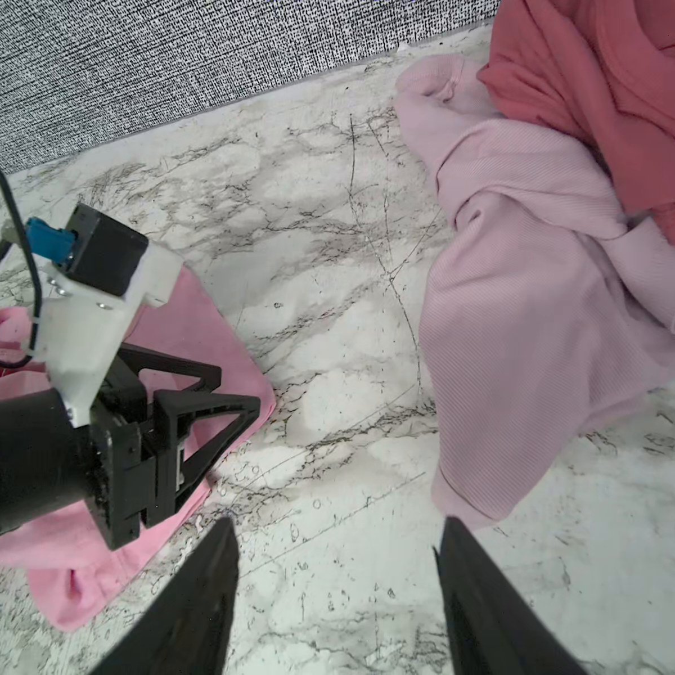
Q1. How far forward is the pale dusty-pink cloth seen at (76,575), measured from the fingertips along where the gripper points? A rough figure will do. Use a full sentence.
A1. Counting only the direction the gripper points, the pale dusty-pink cloth seen at (76,575) is ahead of the jaw tips by 11 cm.

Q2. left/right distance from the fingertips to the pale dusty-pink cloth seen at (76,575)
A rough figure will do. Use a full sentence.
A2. The horizontal offset in the image from the tool tip to the pale dusty-pink cloth seen at (76,575) is 19 cm left.

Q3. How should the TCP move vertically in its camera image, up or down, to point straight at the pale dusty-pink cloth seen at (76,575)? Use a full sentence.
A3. In the camera picture, the vertical way to aim at the pale dusty-pink cloth seen at (76,575) is down.

